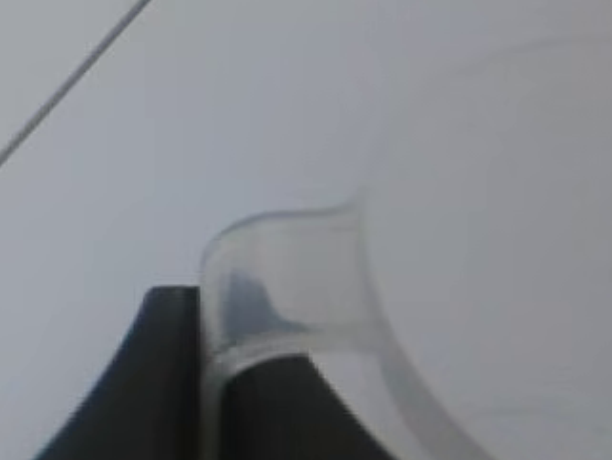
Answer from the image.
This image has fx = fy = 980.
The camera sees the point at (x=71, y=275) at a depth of 0.47m.
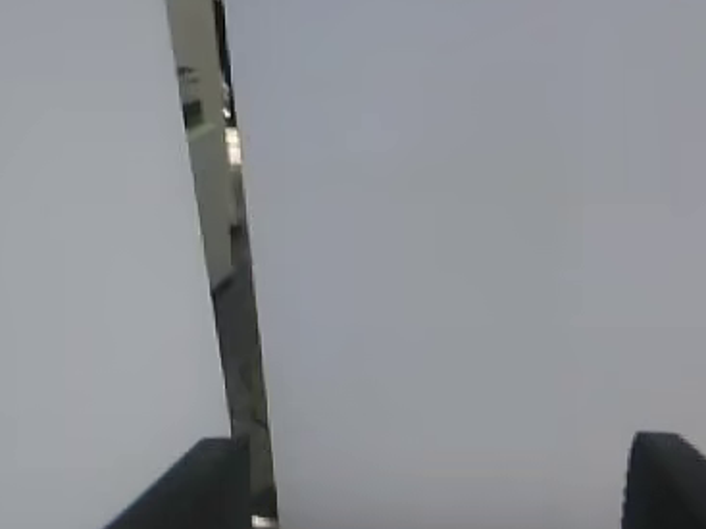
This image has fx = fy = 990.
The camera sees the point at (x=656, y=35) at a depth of 0.62m.
